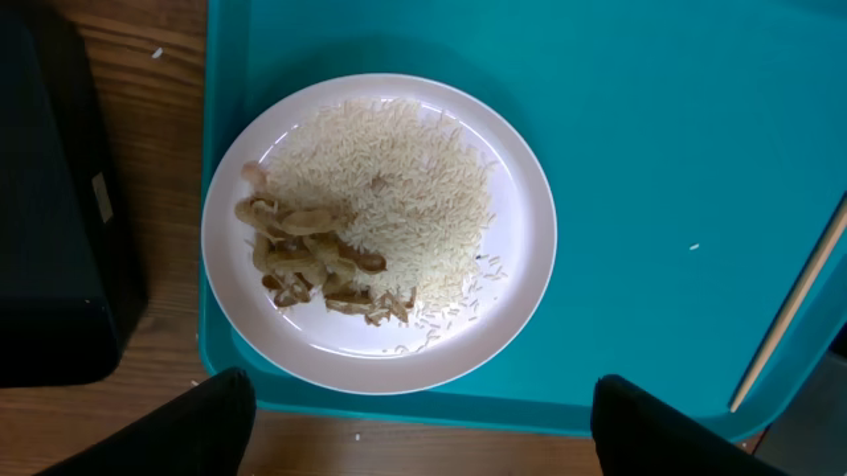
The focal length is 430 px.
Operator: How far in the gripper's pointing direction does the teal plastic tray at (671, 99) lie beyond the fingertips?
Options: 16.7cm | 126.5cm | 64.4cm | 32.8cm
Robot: 16.7cm
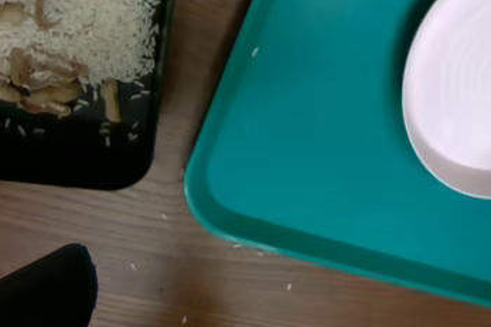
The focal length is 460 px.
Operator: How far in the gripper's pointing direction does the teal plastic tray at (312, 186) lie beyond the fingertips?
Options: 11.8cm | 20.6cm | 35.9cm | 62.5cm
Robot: 20.6cm
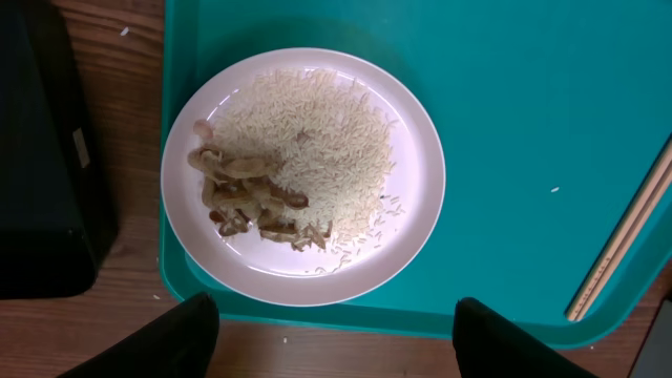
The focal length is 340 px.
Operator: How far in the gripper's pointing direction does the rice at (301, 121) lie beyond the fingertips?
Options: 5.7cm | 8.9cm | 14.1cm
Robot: 14.1cm
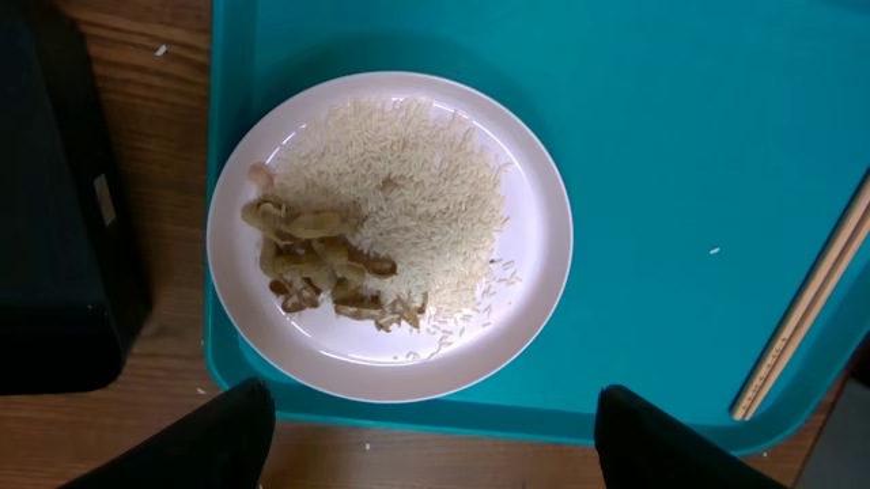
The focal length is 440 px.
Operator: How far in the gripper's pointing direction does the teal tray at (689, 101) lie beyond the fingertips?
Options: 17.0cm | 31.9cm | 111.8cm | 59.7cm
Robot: 17.0cm
